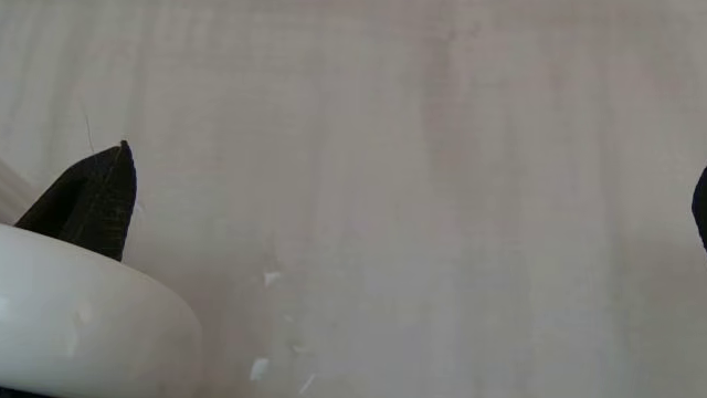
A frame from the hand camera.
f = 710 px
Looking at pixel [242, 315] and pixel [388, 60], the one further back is pixel [388, 60].
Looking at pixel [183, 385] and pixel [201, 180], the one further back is pixel [201, 180].
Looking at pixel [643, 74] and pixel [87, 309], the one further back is pixel [643, 74].
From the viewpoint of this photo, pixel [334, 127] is 0.167 m away.
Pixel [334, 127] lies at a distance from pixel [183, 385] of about 0.090 m.
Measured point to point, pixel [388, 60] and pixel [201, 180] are 0.053 m apart.
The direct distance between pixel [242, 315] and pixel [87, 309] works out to 0.072 m.
